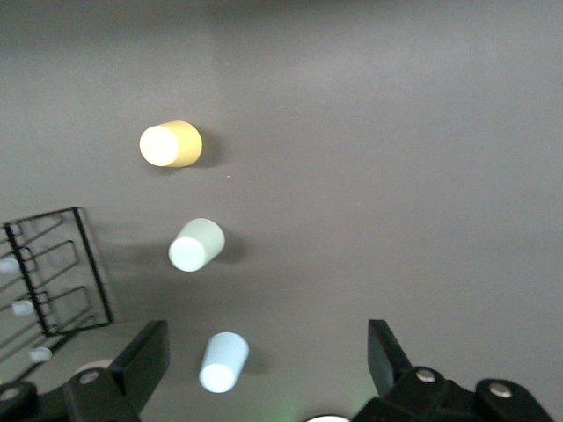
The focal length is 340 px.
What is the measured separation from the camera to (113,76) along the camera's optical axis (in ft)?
1.788

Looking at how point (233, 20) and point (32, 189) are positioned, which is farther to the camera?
point (32, 189)

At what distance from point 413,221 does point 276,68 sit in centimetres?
34.0

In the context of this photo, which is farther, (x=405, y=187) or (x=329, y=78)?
(x=405, y=187)

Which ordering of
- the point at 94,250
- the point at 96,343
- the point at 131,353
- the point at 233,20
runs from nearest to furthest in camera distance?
1. the point at 131,353
2. the point at 233,20
3. the point at 94,250
4. the point at 96,343

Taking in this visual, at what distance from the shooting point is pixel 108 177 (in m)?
0.584

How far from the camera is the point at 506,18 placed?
502 millimetres

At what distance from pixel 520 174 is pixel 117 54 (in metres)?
0.680

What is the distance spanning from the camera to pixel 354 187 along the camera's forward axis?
22.44 inches

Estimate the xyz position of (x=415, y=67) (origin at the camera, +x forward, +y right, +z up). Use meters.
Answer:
(0.523, 0.204, 0.225)

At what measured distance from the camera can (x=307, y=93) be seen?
0.539 m

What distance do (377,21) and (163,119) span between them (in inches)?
14.53

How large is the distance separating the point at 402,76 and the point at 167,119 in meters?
0.381

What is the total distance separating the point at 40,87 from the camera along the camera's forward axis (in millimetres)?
553

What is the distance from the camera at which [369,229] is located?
0.586 m

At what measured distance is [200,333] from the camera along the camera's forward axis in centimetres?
64.7

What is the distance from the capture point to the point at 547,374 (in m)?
0.636

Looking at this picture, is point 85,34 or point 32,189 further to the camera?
point 32,189

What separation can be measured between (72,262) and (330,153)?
0.507 meters

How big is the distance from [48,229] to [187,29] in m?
0.426

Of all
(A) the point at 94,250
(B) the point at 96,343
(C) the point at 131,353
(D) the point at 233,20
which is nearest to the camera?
(C) the point at 131,353

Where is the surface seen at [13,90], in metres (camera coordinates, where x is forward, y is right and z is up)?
(0.556, -0.445, 0.202)

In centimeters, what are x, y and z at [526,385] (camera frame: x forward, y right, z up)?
(64.3, 46.2, -33.0)
